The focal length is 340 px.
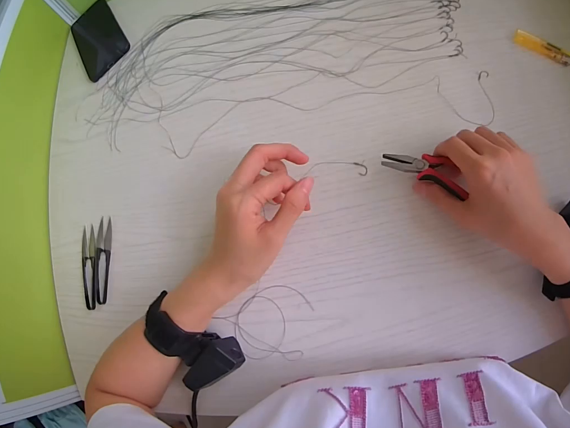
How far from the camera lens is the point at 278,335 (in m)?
0.32

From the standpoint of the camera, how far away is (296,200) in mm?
272

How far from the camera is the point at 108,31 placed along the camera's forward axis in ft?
1.38

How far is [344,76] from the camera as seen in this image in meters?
0.34

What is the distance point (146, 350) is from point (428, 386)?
0.24 m

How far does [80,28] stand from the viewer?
0.44 metres

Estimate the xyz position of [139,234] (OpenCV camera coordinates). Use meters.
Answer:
(-0.165, 0.027, 0.364)

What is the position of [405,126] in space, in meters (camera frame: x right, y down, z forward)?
(0.118, -0.086, 0.317)

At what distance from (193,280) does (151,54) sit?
0.30 m

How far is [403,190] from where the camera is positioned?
305 millimetres

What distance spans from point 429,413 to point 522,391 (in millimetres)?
81

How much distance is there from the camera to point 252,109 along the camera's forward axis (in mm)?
354

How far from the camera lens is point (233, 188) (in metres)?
0.27

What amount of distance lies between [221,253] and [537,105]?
35.6 cm

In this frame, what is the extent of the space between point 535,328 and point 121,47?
24.31 inches

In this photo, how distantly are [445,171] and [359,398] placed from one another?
8.21 inches

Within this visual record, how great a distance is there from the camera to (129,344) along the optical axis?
0.944 ft

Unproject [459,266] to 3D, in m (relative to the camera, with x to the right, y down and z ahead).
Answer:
(0.159, 0.053, 0.287)
